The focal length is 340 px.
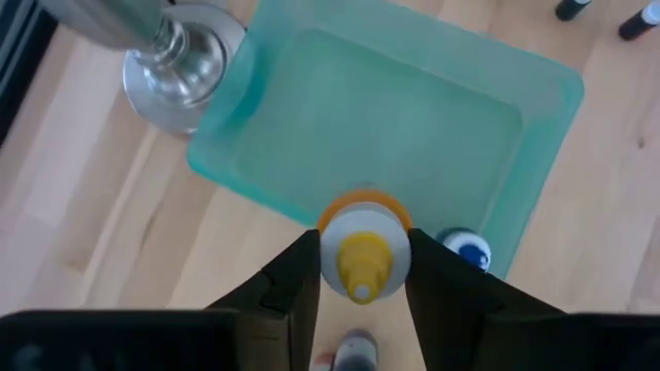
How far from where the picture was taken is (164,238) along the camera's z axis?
0.327 metres

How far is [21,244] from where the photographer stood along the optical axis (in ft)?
1.119

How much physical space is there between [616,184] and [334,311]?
275 mm

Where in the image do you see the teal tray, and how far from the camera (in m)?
(537, 93), 0.311 m

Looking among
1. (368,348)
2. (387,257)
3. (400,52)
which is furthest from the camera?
(400,52)

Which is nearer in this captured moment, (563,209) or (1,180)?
(563,209)

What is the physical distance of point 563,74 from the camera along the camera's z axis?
0.310 metres

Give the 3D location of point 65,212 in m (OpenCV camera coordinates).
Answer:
(-0.275, 0.024, 0.340)

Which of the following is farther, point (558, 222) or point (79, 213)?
point (79, 213)

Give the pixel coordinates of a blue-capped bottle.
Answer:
(470, 250)

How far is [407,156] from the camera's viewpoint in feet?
1.033

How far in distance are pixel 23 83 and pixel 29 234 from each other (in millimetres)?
159

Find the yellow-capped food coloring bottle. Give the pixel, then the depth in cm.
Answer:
[361,258], 8.9 cm

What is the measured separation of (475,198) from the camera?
0.997 feet

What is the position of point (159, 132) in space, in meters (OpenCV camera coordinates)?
(-0.178, -0.058, 0.340)

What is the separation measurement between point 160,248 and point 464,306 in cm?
33.0

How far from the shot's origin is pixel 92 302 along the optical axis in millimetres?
327

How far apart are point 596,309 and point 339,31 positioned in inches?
13.64

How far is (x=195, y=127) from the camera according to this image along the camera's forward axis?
12.02 inches

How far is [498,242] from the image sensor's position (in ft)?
0.974
